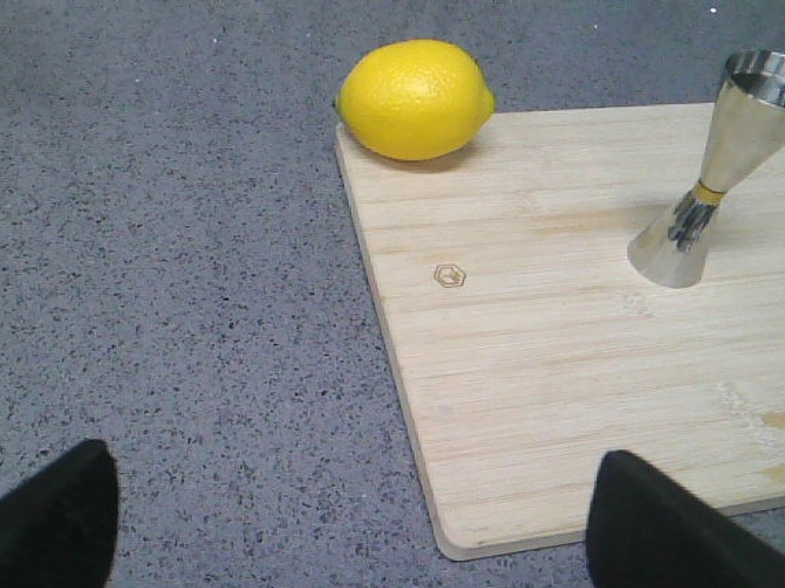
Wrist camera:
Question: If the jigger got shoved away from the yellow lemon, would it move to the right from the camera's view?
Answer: Yes.

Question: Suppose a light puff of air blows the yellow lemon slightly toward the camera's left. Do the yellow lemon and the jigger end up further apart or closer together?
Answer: Further apart.

